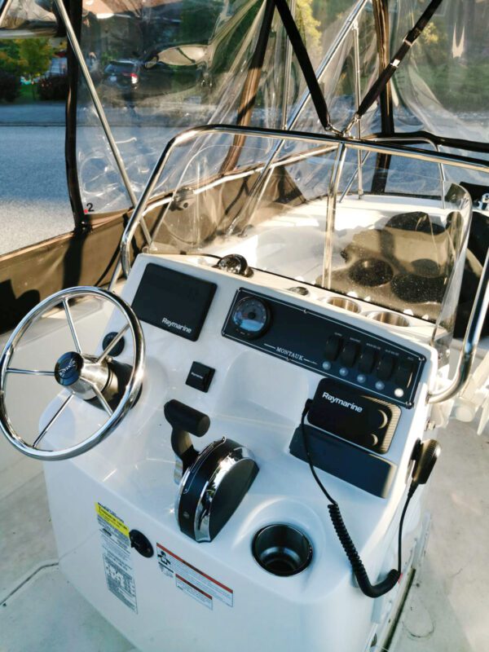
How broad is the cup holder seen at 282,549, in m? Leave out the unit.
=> 0.10
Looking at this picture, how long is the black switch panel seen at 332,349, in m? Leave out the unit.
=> 0.35
